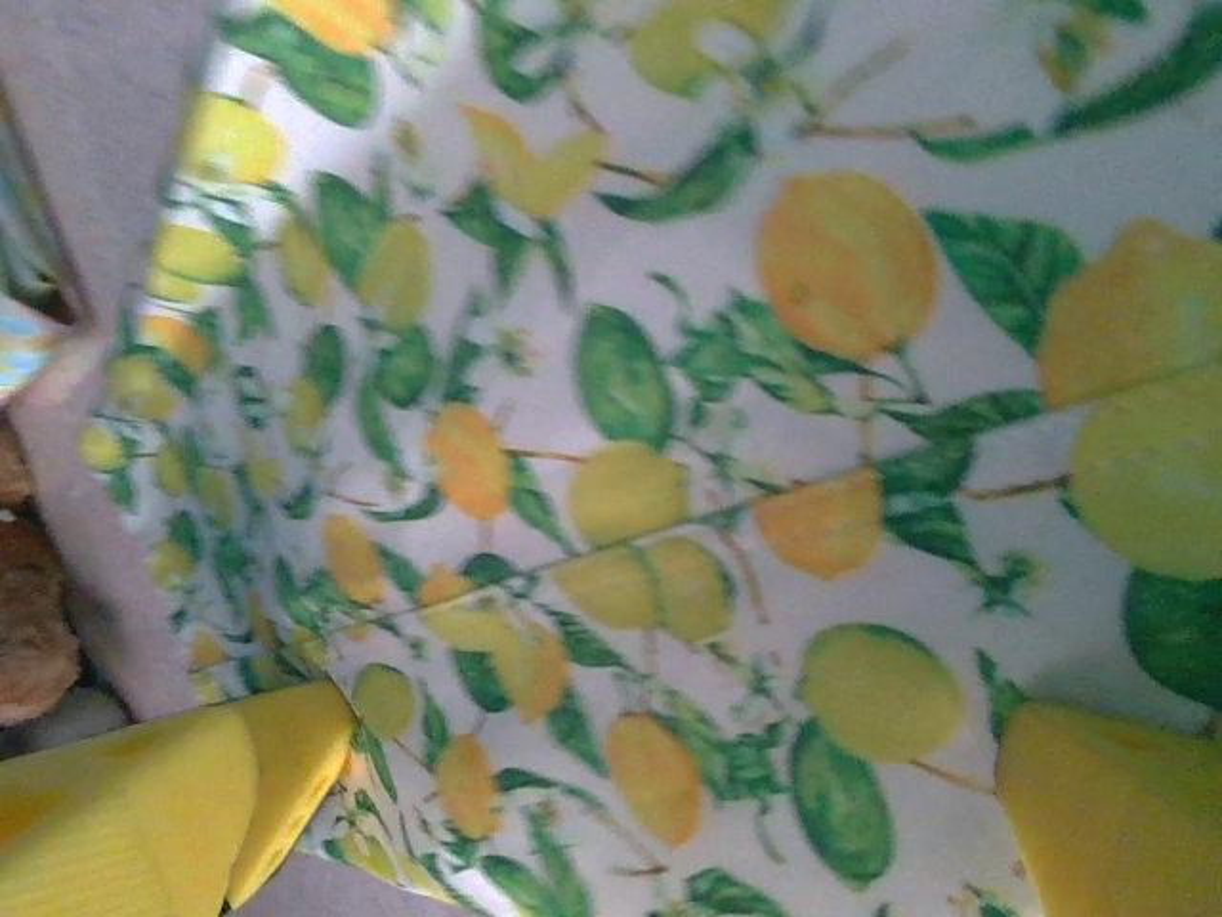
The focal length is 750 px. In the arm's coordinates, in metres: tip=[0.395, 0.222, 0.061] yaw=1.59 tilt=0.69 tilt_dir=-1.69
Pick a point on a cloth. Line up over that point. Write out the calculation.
Cloth: pixel (690, 396)
Spot straight below the gripper: (764, 621)
Gap right in the picture ~ -0.016 m
Gap up in the picture ~ 0.033 m
Picture right, in the arm's axes = (cos(yaw), sin(yaw)) = (cos(1.59), sin(1.59)) = (-0.019, 1.000)
Picture up, in the arm's axes = (-sin(yaw), cos(yaw)) = (-1.000, -0.019)
Move = gap right * picture right + gap up * picture up = -0.016 * (-0.019, 1.000) + 0.033 * (-1.000, -0.019) = (-0.033, -0.017) m
Target = tip + move = (0.395, 0.222) + (-0.033, -0.017) = (0.362, 0.205) m
Distance to move = sqrt((-0.033)**2 + (-0.017)**2) = 0.037 m
Lined up already (within 0.02 m)? 0.037 >= 0.02, so no
